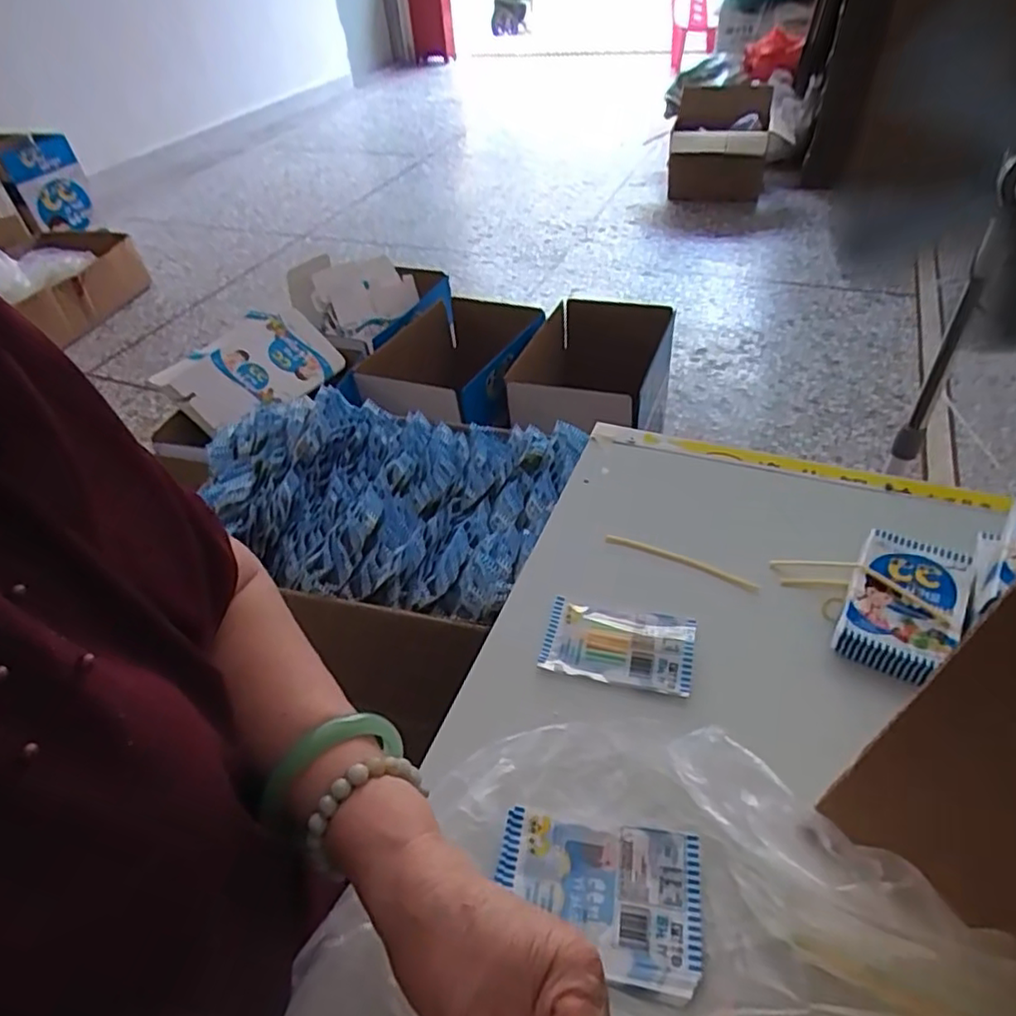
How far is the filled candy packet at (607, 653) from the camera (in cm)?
46.2
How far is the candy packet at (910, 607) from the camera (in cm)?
45.2
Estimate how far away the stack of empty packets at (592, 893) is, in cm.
34.4
